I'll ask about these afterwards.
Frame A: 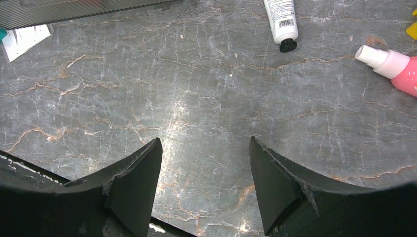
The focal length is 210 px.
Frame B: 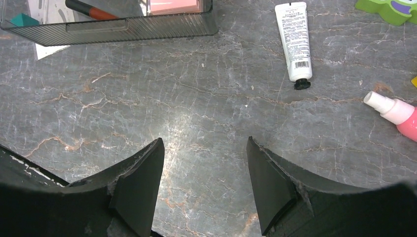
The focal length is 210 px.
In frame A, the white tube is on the right.
